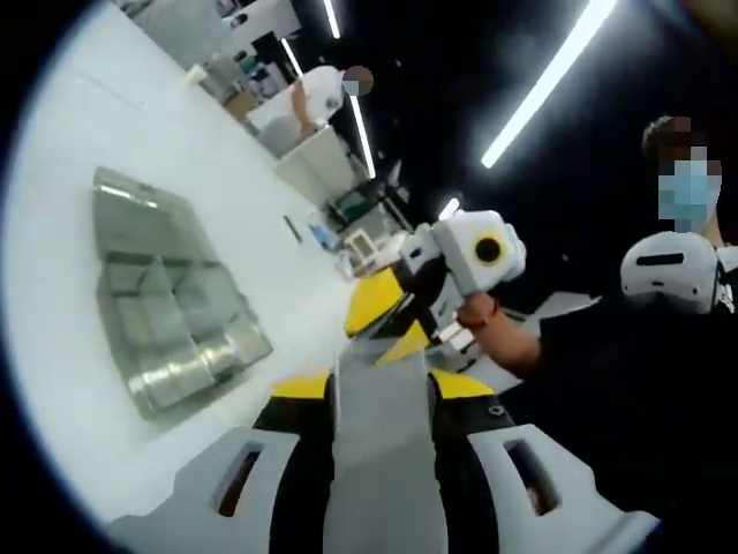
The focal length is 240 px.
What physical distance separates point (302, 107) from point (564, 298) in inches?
143.76

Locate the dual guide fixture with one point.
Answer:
(167,306)

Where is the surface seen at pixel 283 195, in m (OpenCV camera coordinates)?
(-0.417, -0.315, 0.976)

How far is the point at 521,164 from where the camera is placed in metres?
2.45

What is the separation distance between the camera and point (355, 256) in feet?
4.55

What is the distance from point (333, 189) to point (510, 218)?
9.466 feet

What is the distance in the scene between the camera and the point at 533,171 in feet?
7.72

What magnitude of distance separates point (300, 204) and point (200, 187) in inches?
35.75

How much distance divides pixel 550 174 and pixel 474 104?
4.192 ft

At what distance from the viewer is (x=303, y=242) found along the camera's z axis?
2.749 feet

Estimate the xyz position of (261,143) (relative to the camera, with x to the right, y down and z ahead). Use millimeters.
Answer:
(-745, -784, 1276)

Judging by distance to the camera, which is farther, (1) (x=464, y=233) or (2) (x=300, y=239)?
(2) (x=300, y=239)

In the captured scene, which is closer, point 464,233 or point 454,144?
point 464,233

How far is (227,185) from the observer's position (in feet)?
1.57

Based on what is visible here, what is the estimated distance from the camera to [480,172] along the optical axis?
3.28m

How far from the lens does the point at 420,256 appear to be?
0.645 ft

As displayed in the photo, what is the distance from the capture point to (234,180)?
536mm

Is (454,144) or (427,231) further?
(454,144)

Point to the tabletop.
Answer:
(81, 173)
